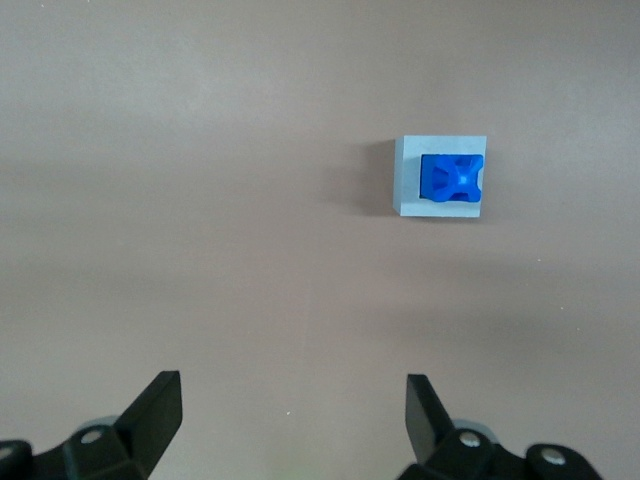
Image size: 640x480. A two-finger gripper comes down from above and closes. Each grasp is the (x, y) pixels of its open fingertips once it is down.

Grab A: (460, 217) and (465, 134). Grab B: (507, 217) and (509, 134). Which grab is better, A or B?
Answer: A

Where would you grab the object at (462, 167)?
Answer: [[450, 220], [477, 134]]

